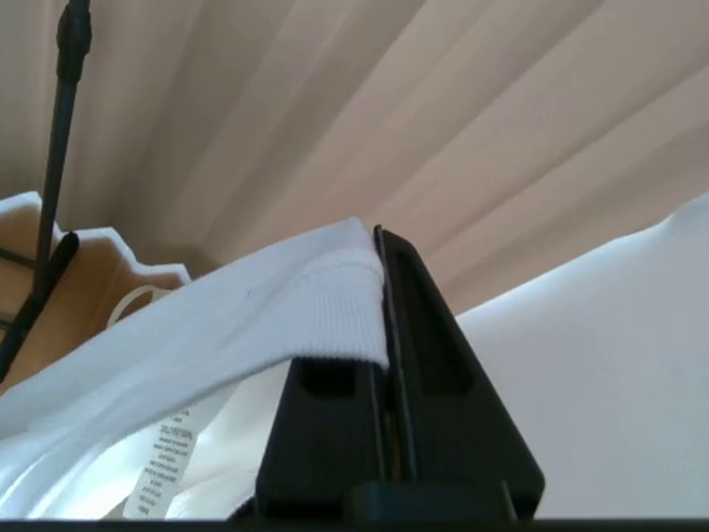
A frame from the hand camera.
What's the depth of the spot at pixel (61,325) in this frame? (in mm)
1135 mm

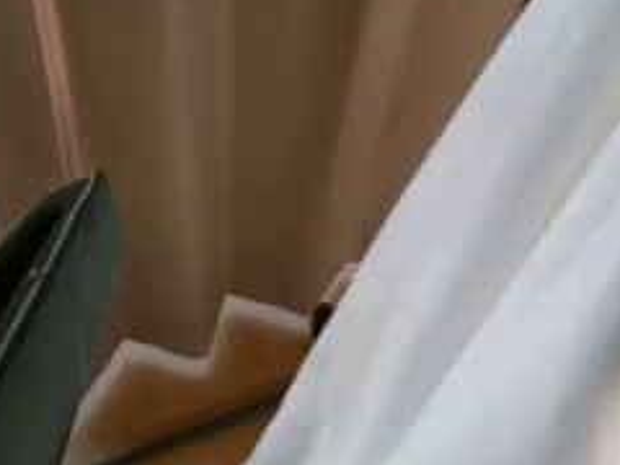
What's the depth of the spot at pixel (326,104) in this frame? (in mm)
1030 mm

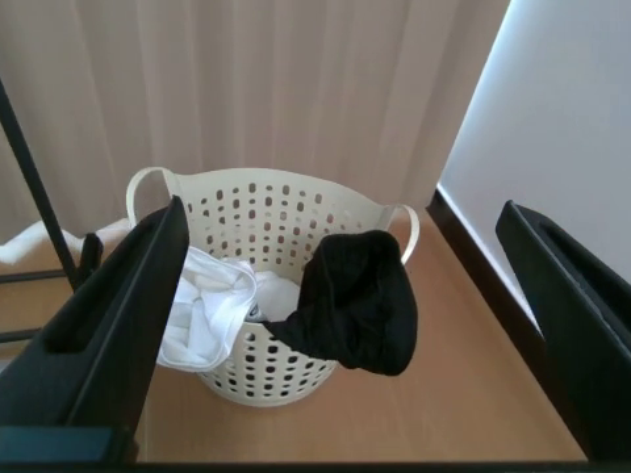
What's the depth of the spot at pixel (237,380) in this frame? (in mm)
758 mm

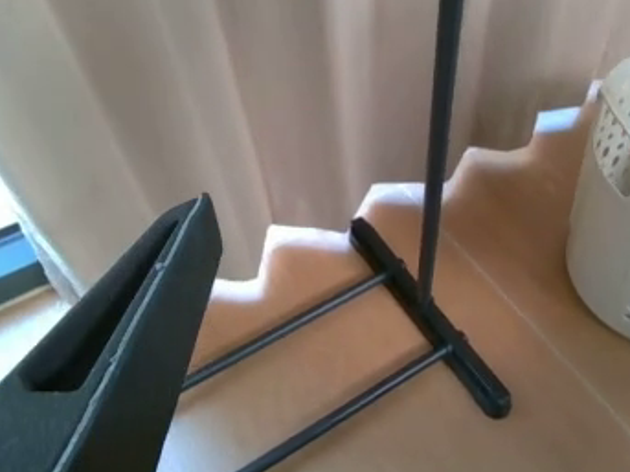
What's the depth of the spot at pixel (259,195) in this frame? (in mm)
1015 mm

